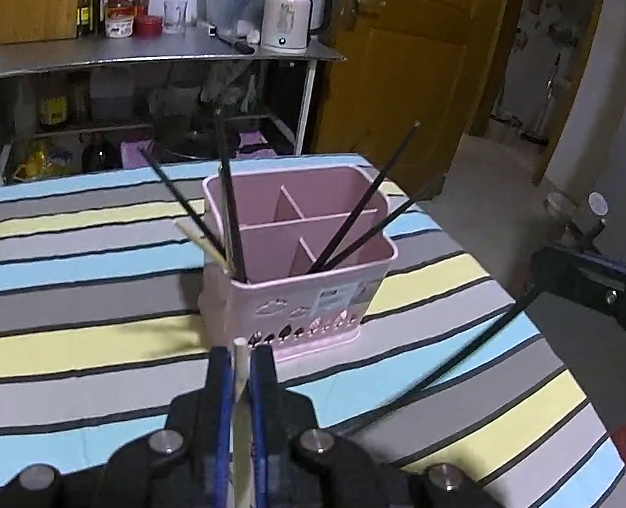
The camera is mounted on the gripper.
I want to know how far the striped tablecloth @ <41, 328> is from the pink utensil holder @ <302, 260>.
~10in

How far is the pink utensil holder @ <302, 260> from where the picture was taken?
~13in

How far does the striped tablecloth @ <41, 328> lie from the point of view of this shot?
~13in

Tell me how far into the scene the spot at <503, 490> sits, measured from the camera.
~12in

